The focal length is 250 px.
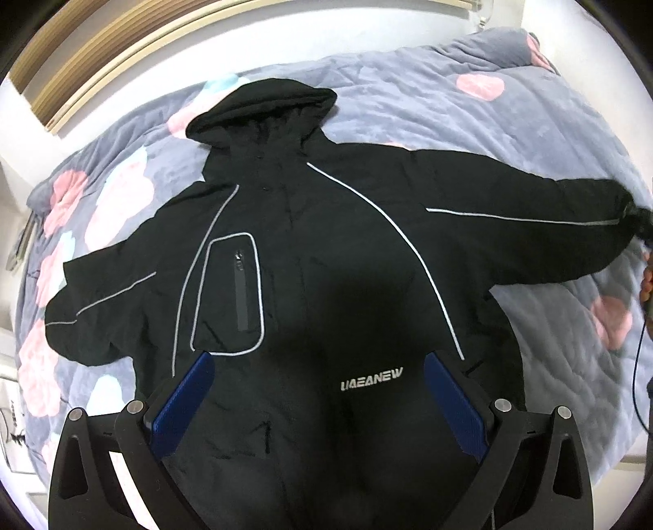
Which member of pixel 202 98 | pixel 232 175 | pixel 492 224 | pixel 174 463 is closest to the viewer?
pixel 174 463

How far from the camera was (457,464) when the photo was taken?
0.637ft

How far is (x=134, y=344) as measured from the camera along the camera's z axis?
27.5cm

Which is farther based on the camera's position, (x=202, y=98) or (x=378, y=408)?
(x=202, y=98)

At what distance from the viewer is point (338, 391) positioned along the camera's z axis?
0.818 feet

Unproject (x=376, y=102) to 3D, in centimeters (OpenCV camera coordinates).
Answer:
(11.3, -35.0, 40.7)

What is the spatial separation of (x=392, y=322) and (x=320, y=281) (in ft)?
0.316

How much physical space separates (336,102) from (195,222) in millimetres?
356

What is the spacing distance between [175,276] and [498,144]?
598 millimetres

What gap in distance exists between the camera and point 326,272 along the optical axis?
0.986 ft

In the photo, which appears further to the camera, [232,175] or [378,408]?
[232,175]

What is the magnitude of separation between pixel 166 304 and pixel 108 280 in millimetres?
139

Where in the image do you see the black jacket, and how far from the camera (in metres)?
(326,253), 0.309 metres

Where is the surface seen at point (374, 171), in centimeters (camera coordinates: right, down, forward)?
(8.0, -15.8, 34.3)

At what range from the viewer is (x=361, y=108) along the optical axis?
40.6 centimetres

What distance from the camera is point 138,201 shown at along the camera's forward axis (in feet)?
1.287

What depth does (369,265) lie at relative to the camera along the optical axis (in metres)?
0.297

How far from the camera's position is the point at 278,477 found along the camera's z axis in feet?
0.701

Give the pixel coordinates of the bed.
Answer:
[530, 135]
